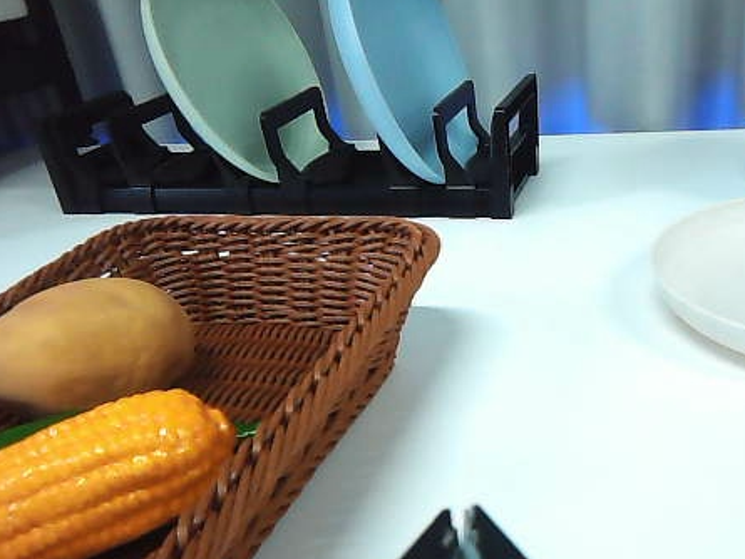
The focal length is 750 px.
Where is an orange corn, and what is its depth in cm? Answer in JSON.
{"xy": [116, 469], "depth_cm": 24.5}
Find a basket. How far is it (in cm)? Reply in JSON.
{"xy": [298, 302], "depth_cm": 40.3}
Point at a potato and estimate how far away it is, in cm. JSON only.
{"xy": [92, 342], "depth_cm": 30.3}
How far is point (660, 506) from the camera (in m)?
0.286
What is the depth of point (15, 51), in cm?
74.3
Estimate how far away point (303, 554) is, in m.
0.280
